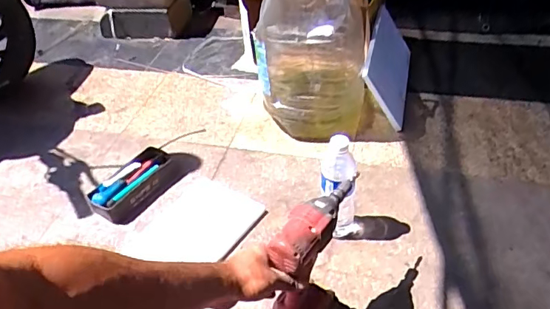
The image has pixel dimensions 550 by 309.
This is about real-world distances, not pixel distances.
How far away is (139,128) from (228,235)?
0.42 m

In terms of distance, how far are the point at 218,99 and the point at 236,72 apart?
176 mm

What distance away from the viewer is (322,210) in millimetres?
662

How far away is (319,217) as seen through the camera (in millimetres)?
655

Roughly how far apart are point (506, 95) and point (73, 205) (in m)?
1.16

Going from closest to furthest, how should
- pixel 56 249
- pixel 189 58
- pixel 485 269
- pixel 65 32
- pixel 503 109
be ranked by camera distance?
pixel 56 249
pixel 485 269
pixel 503 109
pixel 189 58
pixel 65 32

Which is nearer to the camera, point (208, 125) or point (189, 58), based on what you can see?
point (208, 125)

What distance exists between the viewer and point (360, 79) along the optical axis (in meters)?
1.14

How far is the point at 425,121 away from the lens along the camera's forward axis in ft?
3.95

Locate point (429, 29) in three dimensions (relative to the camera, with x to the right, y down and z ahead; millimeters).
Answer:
(512, -414, 1590)

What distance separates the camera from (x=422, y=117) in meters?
1.22

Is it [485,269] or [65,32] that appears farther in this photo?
[65,32]

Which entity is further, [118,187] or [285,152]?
[285,152]

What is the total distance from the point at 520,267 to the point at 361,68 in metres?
0.55

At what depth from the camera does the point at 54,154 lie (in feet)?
3.87

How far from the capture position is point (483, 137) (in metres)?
1.16

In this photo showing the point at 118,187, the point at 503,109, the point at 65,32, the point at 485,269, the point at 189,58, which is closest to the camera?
the point at 485,269

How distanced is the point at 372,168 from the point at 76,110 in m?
0.84

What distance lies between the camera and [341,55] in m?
1.10

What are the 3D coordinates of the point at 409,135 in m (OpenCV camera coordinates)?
(0.327, -0.046, 1.166)

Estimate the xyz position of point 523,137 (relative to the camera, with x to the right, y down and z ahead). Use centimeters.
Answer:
(59.3, -4.2, 114.5)

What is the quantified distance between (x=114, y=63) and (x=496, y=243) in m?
1.14

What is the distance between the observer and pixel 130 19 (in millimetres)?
1528
